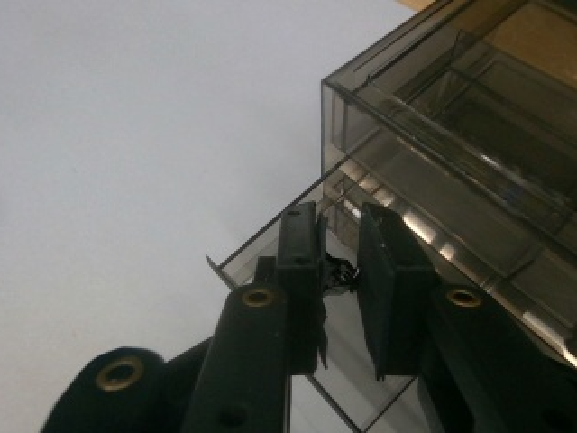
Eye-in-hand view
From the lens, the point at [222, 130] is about 0.255 meters away.
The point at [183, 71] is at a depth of 0.284 meters.
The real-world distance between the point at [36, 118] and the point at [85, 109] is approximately 0.034 meters.
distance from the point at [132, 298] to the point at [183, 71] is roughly 0.167 meters
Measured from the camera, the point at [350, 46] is 0.282 meters away.
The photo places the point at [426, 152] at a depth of 0.114 meters.
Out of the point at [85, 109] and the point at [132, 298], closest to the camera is the point at [132, 298].
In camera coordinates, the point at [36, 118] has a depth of 0.275 meters.
